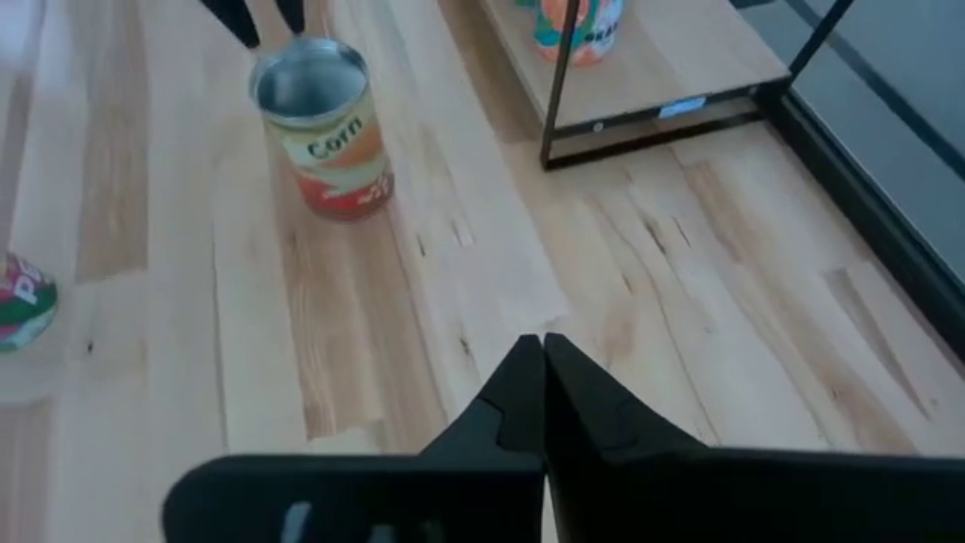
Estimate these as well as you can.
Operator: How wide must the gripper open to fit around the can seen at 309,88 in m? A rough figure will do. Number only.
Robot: 0.06
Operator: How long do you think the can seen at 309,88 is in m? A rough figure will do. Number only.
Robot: 0.11
